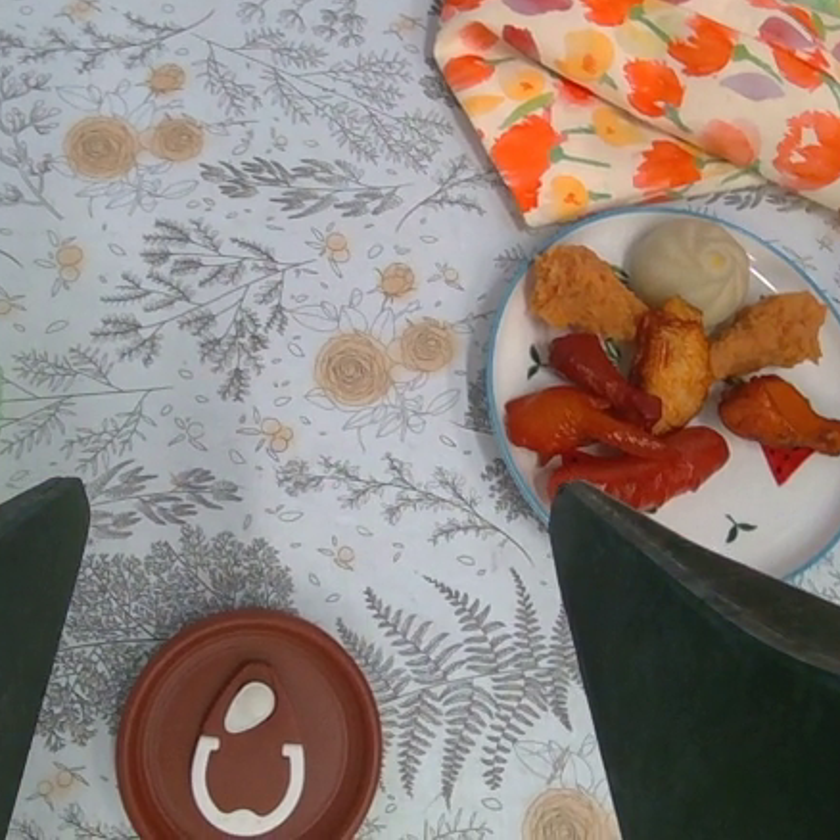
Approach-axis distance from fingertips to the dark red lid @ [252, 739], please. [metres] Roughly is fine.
0.03 m from the fingertips.
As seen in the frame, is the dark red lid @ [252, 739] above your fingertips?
Nope.
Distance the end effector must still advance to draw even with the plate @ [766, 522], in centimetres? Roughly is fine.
I'd say 13 cm.
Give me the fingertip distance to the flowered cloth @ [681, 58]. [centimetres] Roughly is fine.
41 cm in a straight line.
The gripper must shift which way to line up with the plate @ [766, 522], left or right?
The plate @ [766, 522]? right.
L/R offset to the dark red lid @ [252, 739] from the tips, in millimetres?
It's 32 mm left.
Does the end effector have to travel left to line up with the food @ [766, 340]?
nope
